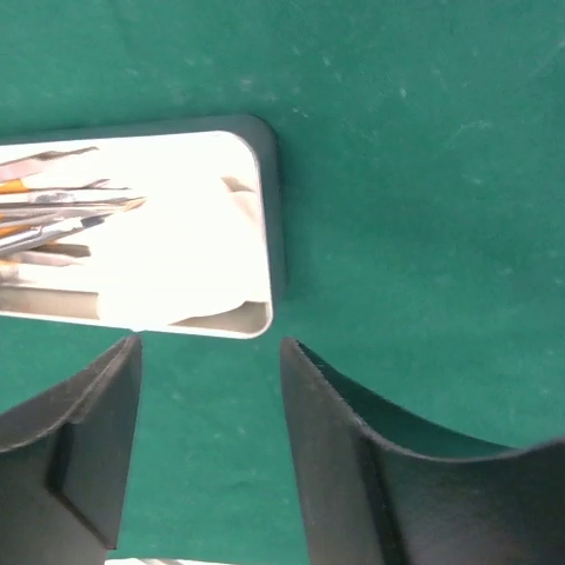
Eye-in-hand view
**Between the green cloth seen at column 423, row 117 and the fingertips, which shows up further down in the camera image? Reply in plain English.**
In the camera image, the fingertips appear further down.

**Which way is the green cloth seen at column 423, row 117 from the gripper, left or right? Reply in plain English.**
The green cloth? right.

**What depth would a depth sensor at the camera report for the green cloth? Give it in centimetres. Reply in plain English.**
It's 15.9 centimeters away.

